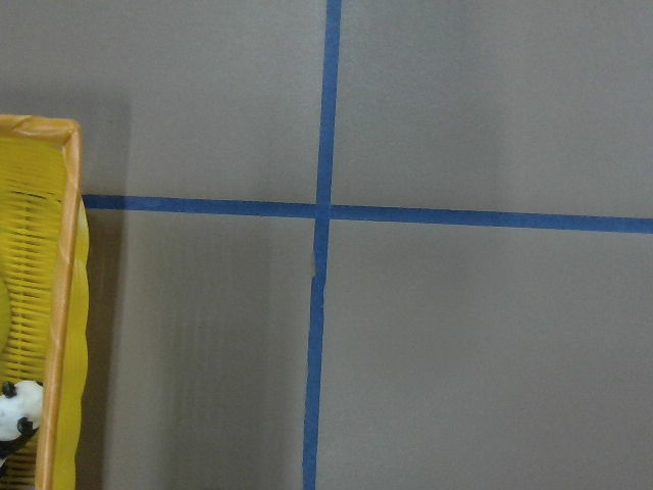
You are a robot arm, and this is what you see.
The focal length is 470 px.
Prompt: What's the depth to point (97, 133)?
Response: Point (97, 133) appears at a camera distance of 33.7 centimetres.

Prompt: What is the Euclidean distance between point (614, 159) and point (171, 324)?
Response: Between point (614, 159) and point (171, 324), the distance is 32.6 centimetres.

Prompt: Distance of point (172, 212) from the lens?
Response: The depth of point (172, 212) is 33.3 centimetres.

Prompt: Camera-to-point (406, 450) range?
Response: Seen from the camera, point (406, 450) lies at a depth of 32.3 centimetres.

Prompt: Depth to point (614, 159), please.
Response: Point (614, 159) is at a depth of 32.3 centimetres.

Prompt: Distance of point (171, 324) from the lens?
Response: The z-distance from the camera to point (171, 324) is 33.0 centimetres.

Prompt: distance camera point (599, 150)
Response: The estimated depth of point (599, 150) from the camera is 32.3 centimetres.

